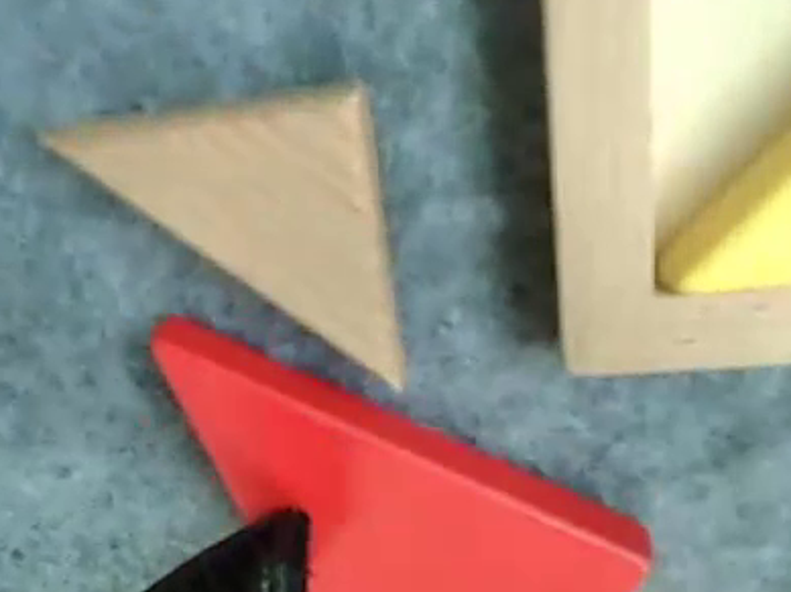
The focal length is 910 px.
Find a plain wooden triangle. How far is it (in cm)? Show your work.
Pixel: (253, 190)
Endpoints: (218, 265), (344, 82)
Apparent span = sqrt((344 - 218)^2 + (265 - 82)^2) = 222 px
Actual span ≈ 2.4 cm
Distance = focal length * actual span / apparent span = 910 * 2.4 / 222 = 9.8 cm
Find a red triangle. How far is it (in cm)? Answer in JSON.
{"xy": [450, 588], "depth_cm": 11.9}
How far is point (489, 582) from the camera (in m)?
0.118
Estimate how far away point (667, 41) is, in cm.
9.1
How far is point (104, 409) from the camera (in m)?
0.122
